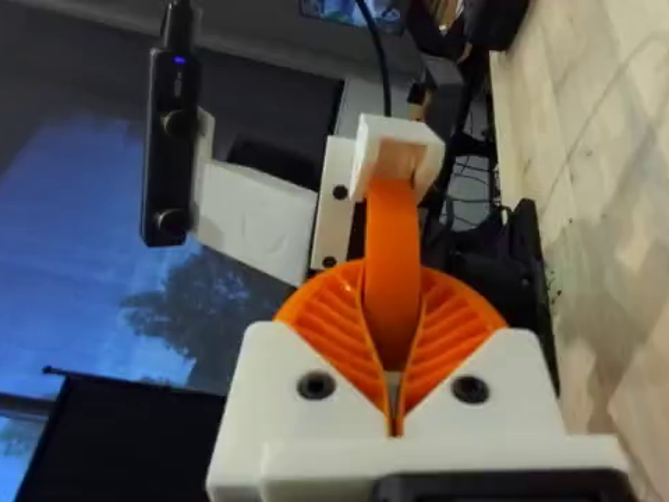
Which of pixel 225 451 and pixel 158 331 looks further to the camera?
pixel 158 331

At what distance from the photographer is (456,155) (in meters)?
0.993

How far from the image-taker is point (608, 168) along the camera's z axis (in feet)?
1.174

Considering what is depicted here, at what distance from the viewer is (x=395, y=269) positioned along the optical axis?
6.78 inches

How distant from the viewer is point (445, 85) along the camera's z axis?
100.2 centimetres

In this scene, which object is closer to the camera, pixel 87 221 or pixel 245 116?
pixel 87 221

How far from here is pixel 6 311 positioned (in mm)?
2268

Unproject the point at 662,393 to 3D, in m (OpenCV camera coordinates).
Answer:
(0.175, 0.077, 0.259)

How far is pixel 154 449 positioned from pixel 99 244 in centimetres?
113.4

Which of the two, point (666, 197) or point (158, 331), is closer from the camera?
point (666, 197)

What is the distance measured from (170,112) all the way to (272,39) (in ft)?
9.878

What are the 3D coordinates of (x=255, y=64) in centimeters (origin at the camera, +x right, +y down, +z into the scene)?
(-45.3, -108.5, 299.6)

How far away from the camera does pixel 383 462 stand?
10.9 centimetres

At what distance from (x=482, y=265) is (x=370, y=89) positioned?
272.4 centimetres

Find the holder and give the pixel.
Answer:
(393, 151)

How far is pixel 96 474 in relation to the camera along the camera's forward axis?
63.93 inches

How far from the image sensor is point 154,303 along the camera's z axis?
2368 millimetres

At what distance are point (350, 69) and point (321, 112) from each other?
390 millimetres
